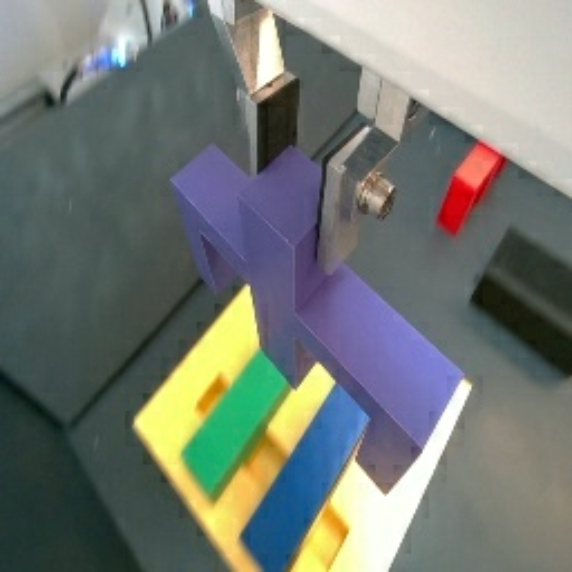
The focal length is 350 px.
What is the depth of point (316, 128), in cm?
54.4
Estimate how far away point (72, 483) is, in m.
0.330
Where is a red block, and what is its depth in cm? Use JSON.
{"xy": [470, 186], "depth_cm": 42.8}
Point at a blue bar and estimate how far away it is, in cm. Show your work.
Position in the image: (309, 472)
Edge pixels: (284, 468), (326, 492)
Size in the image = sqrt((326 - 284)**2 + (492 - 468)**2) = 48 px
True size ~ 3.6 cm
Depth = focal length * true size / size in the image = 350 * 3.6 / 48 = 26.2 cm
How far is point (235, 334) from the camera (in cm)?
36.3
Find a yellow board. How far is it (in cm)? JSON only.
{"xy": [179, 392], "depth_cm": 33.8}
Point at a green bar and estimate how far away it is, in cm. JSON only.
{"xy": [235, 423], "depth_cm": 29.7}
